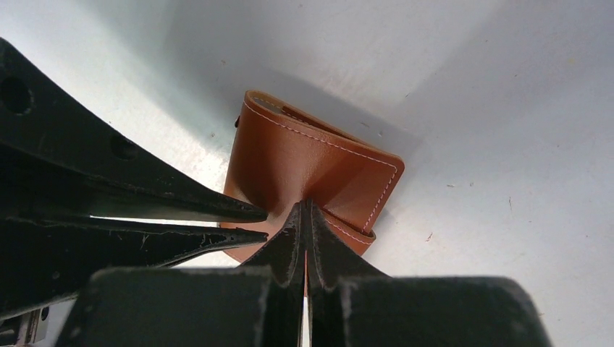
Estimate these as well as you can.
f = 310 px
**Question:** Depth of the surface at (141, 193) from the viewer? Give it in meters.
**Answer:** approx. 0.100 meters

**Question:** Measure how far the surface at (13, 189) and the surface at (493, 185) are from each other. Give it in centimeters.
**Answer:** approx. 16.7 centimeters

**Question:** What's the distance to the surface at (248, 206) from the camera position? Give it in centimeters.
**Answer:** approx. 14.4 centimeters

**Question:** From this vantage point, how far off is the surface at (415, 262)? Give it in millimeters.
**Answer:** approx. 174 millimeters

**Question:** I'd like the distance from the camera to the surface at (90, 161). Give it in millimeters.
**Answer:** approx. 84 millimeters

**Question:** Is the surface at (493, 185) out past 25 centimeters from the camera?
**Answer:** nope

